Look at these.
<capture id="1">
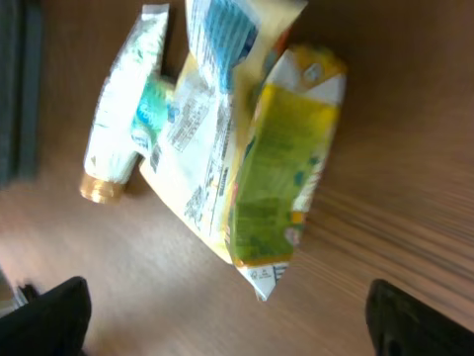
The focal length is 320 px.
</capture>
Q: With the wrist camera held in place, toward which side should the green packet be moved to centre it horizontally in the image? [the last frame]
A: right
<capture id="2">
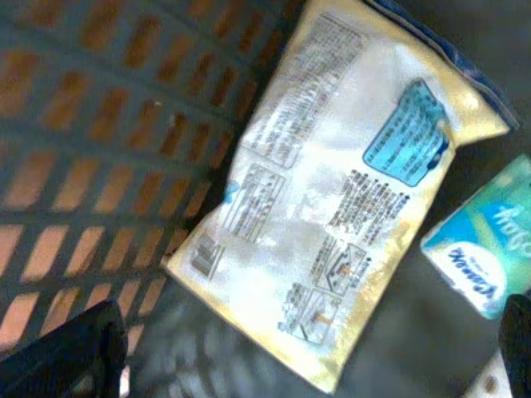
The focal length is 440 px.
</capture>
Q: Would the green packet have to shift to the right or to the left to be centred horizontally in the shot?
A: left
